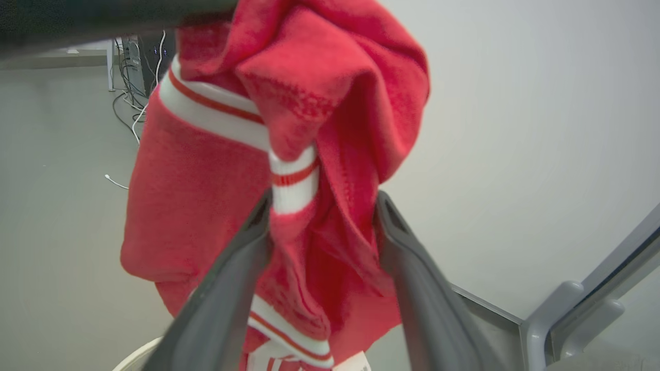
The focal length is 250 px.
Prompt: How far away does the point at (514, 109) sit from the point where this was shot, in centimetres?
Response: Roughly 47.0 cm

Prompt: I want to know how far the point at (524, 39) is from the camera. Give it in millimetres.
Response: Roughly 425 mm

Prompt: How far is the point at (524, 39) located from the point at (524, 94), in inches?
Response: Roughly 3.7 in

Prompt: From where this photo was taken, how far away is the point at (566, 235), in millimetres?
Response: Roughly 501 mm

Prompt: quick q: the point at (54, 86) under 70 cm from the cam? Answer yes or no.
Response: No

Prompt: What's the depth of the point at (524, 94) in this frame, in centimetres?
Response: Roughly 45.5 cm

